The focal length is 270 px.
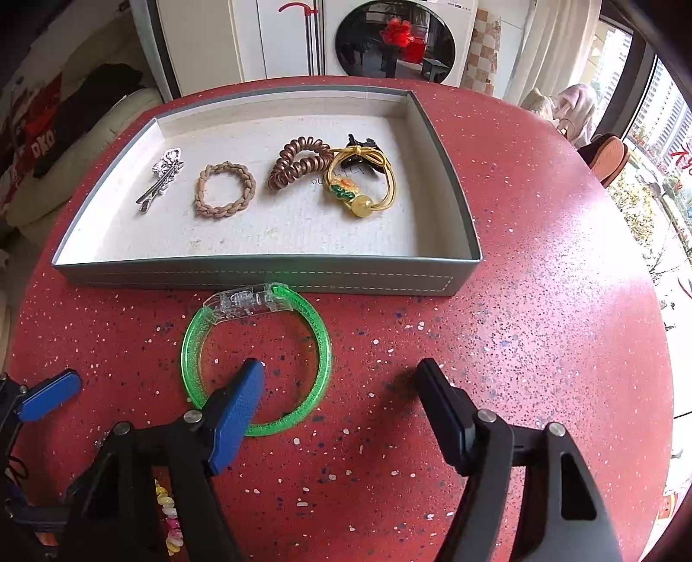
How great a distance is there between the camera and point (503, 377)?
12.0 cm

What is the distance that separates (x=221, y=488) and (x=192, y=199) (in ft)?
0.631

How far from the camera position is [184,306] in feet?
0.454

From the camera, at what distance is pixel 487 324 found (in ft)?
0.440

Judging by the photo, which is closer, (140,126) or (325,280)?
(325,280)

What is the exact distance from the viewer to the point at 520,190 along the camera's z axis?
18.8 cm

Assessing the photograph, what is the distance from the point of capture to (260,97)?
207 millimetres

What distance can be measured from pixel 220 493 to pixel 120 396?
8.4 centimetres

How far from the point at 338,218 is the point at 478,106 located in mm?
321

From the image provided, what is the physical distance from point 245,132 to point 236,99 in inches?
1.85

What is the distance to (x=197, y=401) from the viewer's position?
0.105 metres

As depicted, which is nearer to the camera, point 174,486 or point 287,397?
point 174,486

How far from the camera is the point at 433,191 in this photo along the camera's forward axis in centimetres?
16.3

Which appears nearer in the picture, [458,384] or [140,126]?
[458,384]

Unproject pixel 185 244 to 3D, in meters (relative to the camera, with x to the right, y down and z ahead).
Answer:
(-0.102, -0.034, 0.154)

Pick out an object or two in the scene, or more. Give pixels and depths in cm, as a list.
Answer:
- bench [519,259]: 15.4 cm

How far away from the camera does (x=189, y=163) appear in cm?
19.7

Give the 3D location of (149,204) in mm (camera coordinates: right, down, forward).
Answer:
(-160, -77, 174)
